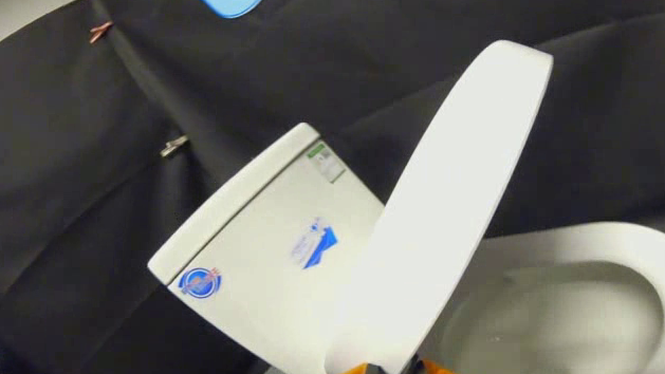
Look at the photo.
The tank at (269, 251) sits 17.8 inches from the camera.
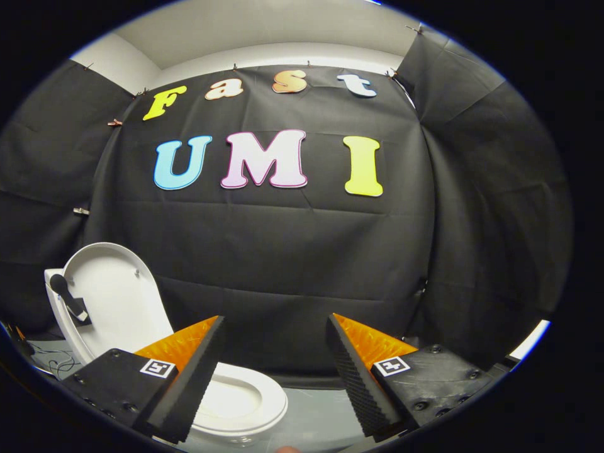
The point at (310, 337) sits 28.1 inches from the camera.
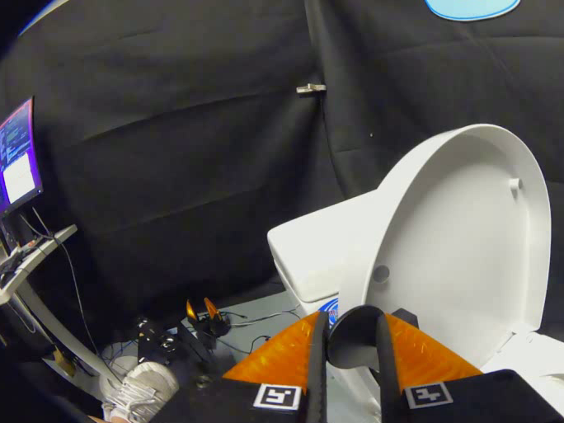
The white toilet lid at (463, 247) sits 7.6 inches from the camera.
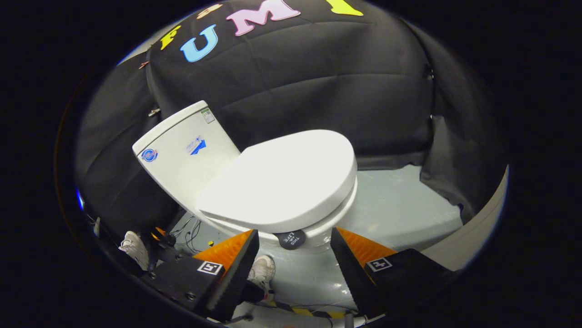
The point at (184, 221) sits 38.0 inches from the camera.
